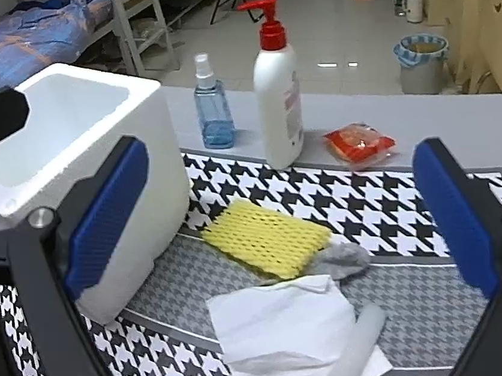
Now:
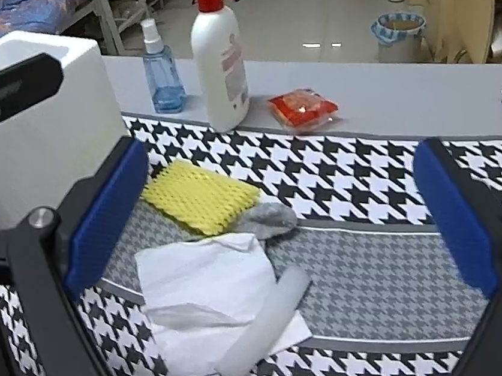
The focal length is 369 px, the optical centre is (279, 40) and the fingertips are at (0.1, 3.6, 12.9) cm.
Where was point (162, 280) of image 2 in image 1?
[239, 327]
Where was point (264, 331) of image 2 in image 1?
[349, 369]
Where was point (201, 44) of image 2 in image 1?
[264, 83]
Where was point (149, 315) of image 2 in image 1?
[231, 363]
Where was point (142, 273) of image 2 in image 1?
[216, 320]
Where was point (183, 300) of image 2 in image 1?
[269, 347]
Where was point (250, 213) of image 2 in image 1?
[324, 255]
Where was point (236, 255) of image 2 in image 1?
[313, 297]
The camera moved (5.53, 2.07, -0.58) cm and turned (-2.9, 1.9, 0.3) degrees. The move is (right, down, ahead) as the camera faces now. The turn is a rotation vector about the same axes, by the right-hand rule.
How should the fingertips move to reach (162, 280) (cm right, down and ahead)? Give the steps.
Match in image 1: (239, 327)
Lens distortion: too large to triangulate
Estimated depth ≈ 23.6 cm
Right of the camera ≈ -9.3 cm
Down from the camera ≈ 19.1 cm
From the fingertips = (right, down, depth) - fingertips = (-9.3, 19.1, 23.6) - (0.1, 3.6, 12.9) = (-9.4, 15.5, 10.7) cm
Would the fingertips close on that exact spot? no
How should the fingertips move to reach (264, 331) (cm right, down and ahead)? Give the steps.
Match in image 1: (349, 369)
Lens distortion: too large to triangulate
Estimated depth ≈ 20.3 cm
Right of the camera ≈ -1.1 cm
Down from the camera ≈ 20.9 cm
From the fingertips = (right, down, depth) - fingertips = (-1.1, 20.9, 20.3) - (0.1, 3.6, 12.9) = (-1.2, 17.3, 7.4) cm
Would the fingertips close on that exact spot? no
